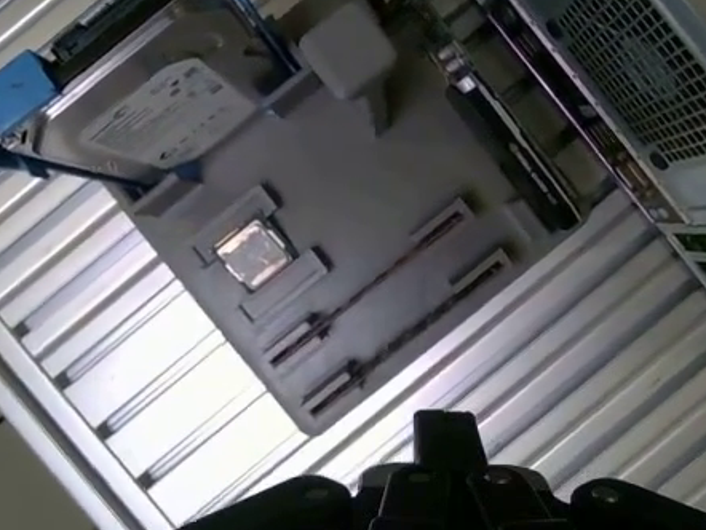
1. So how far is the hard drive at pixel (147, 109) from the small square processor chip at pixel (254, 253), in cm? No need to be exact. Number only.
11
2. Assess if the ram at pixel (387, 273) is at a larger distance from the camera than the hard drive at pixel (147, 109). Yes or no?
Yes
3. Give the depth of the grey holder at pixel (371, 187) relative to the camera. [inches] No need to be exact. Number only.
14
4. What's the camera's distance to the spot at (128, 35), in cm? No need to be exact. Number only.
23
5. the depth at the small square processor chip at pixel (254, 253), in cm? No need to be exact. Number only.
37
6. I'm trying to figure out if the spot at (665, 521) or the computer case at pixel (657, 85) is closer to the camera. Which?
spot at (665, 521)
